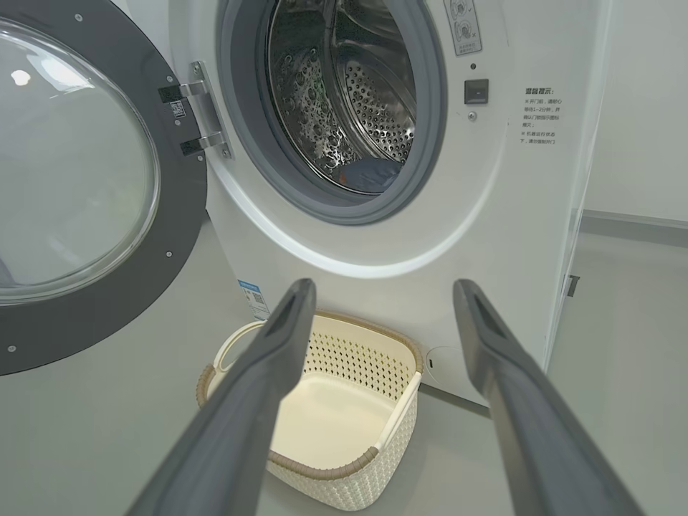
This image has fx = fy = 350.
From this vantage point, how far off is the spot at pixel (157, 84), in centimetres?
approx. 45.5cm
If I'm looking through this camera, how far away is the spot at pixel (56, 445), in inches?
approx. 23.5in
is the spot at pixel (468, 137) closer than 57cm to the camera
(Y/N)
Y
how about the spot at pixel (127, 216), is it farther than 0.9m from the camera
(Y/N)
N
